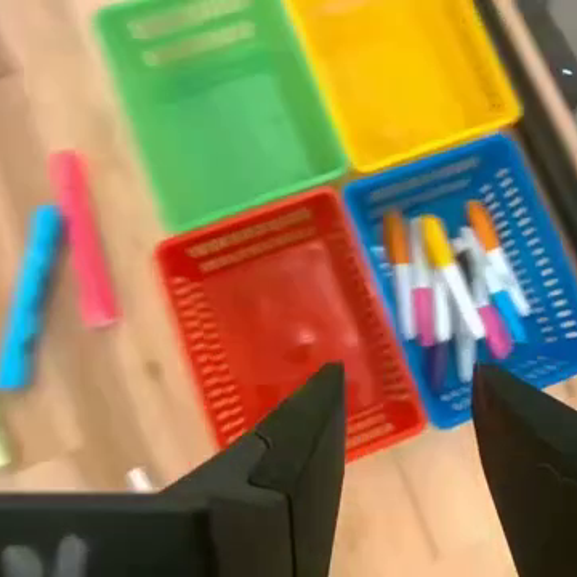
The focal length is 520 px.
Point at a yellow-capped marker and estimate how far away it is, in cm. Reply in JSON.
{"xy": [433, 231], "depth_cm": 34.2}
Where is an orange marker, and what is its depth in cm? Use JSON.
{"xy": [480, 218], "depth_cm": 36.1}
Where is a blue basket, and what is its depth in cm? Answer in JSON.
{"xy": [480, 170], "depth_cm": 35.2}
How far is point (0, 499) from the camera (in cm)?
3.6
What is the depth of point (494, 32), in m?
0.39
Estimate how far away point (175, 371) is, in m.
0.34
